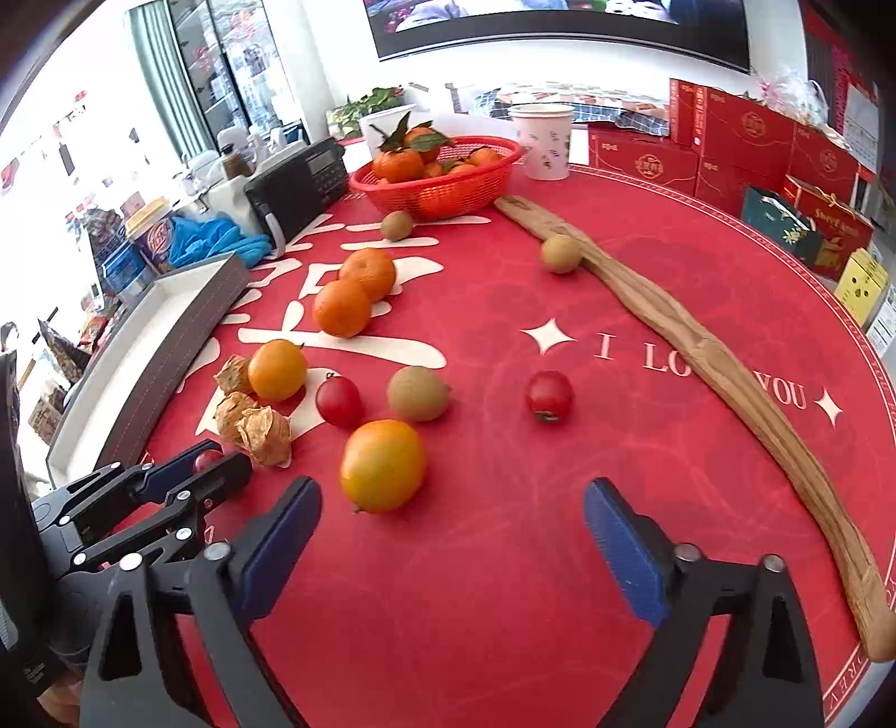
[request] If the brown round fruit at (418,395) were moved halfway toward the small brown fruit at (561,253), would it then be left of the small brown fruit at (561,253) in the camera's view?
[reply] yes
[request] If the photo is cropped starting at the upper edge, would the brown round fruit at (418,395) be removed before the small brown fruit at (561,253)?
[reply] no
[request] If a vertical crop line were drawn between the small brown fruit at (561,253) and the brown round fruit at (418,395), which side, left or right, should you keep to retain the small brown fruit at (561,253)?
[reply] right
